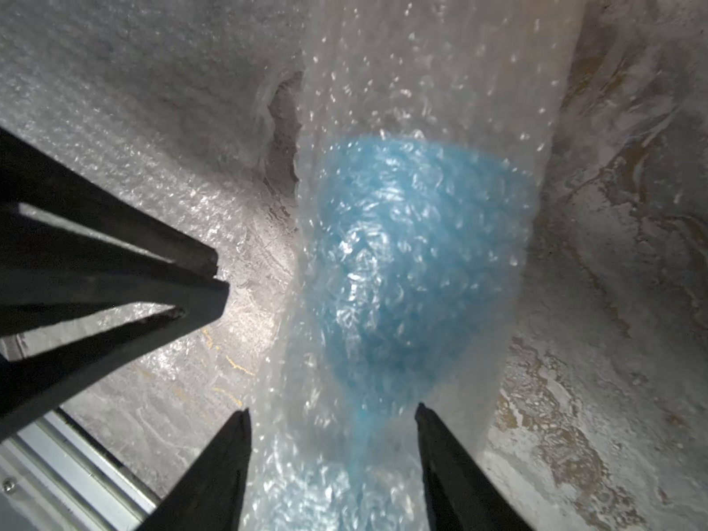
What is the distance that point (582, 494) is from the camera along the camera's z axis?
0.17 metres

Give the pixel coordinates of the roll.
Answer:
(430, 69)

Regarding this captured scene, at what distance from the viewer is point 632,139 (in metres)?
0.16

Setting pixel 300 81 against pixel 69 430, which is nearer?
pixel 300 81

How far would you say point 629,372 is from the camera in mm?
168

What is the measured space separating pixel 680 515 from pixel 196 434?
0.29 meters

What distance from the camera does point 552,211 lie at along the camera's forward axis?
0.17 meters

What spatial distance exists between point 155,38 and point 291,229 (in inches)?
6.29

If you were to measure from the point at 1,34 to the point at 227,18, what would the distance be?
19.9 cm

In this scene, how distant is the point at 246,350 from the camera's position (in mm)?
198

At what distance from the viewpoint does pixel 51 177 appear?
70mm

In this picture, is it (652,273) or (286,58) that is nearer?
(652,273)

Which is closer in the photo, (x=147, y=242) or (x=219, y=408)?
(x=147, y=242)

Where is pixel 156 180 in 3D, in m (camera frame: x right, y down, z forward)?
(-0.140, -0.056, 0.202)

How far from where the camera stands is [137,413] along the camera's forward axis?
8.32 inches

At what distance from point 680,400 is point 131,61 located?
1.273 feet

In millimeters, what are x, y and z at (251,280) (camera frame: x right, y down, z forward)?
(-69, 9, 196)

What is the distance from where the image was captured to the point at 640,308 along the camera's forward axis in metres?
0.17

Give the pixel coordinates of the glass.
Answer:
(407,258)
